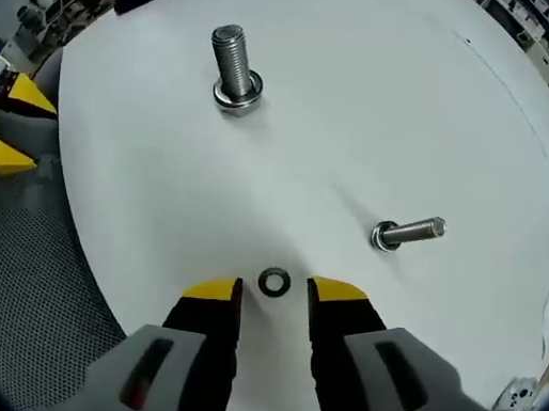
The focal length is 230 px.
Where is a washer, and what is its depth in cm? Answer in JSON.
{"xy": [275, 282], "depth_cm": 13.0}
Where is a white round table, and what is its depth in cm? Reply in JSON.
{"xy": [358, 87], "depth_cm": 17.4}
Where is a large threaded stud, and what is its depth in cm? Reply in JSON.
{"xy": [234, 67], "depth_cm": 12.5}
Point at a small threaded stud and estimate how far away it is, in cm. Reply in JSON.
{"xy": [406, 234], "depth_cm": 10.2}
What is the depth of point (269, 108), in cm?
16.8
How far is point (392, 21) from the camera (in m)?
0.21
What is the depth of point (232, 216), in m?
0.14
